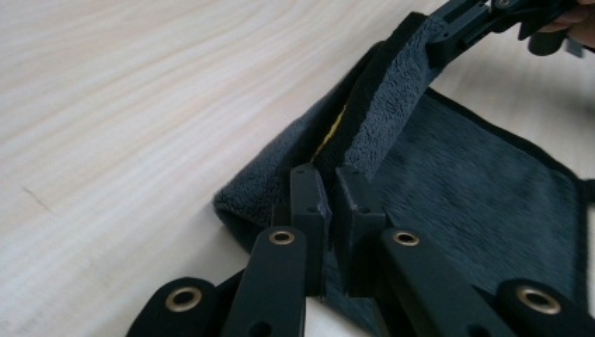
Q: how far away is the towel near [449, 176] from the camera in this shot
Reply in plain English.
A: Roughly 20.9 centimetres from the viewpoint.
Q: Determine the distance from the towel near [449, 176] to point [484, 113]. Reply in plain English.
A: Approximately 9.8 centimetres.
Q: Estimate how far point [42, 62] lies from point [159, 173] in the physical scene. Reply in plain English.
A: About 11.3 centimetres.
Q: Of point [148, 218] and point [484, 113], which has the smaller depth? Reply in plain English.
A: Going with point [148, 218].
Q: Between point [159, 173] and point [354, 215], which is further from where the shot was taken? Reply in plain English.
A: Point [159, 173] is deeper.
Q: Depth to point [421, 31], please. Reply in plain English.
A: Estimated at 18.1 centimetres.
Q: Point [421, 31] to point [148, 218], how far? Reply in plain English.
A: It's about 18.5 centimetres.
